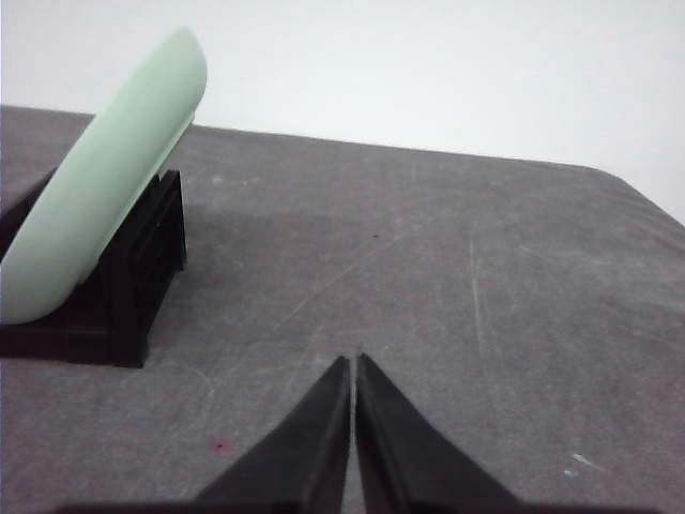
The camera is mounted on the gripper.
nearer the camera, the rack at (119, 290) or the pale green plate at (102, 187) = The pale green plate.
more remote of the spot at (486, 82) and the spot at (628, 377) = The spot at (486, 82).
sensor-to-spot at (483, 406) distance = 11.5 inches.
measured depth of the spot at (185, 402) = 10.6 inches.
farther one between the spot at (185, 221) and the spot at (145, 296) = The spot at (185, 221).
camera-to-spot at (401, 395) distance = 4.0 inches.
